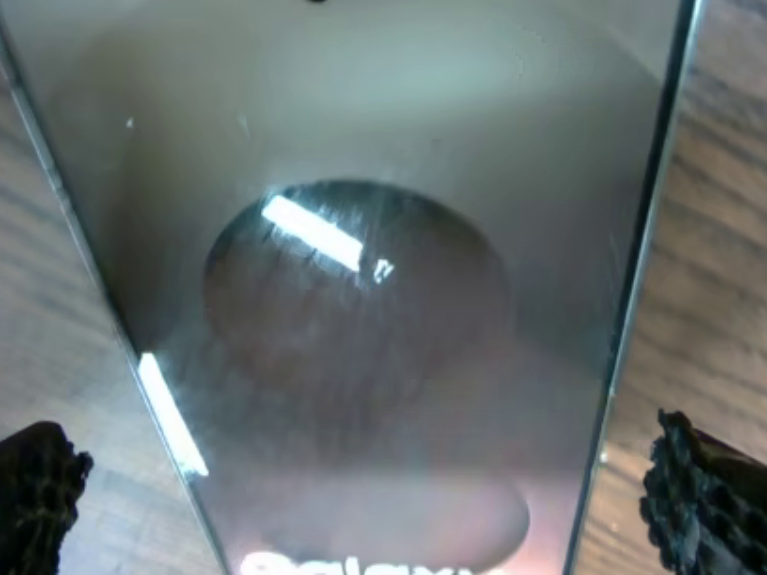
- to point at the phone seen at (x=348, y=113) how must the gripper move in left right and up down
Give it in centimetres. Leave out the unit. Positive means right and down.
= [0, -5]
